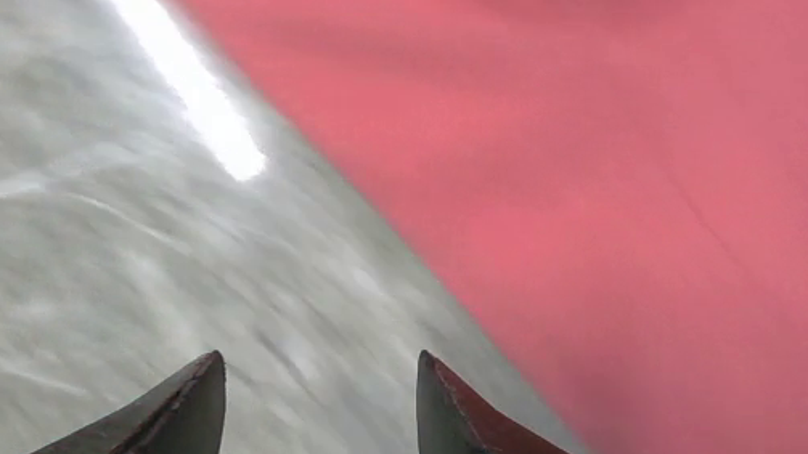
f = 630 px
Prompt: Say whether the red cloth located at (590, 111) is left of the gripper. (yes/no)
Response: no

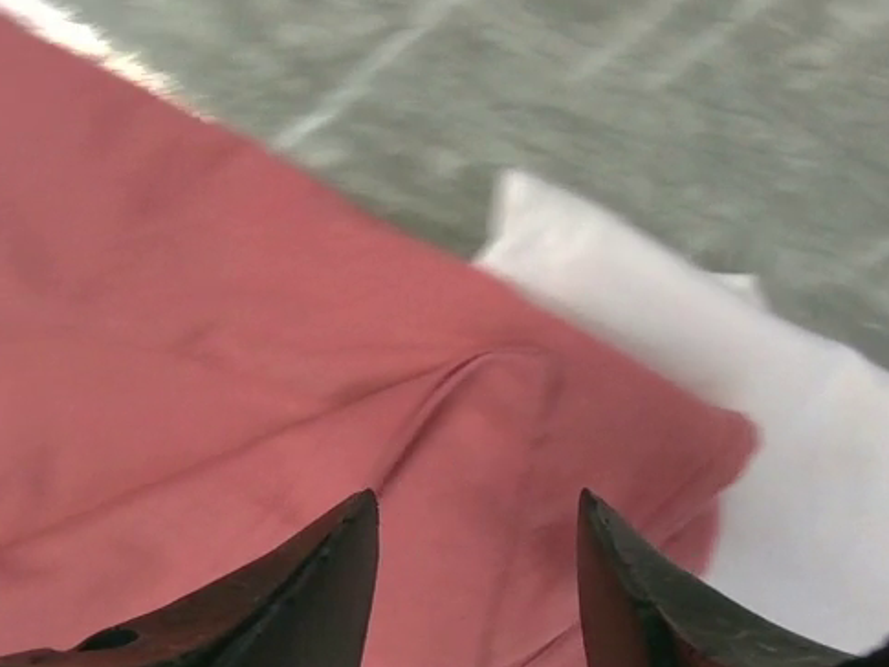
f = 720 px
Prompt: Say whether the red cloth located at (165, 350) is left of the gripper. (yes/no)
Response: yes

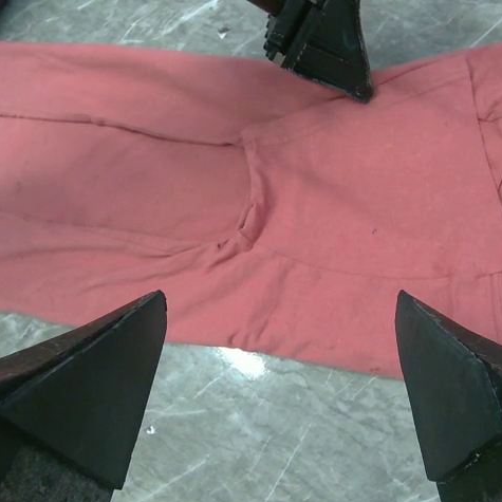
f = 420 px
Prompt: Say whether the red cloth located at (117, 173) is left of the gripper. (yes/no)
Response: yes

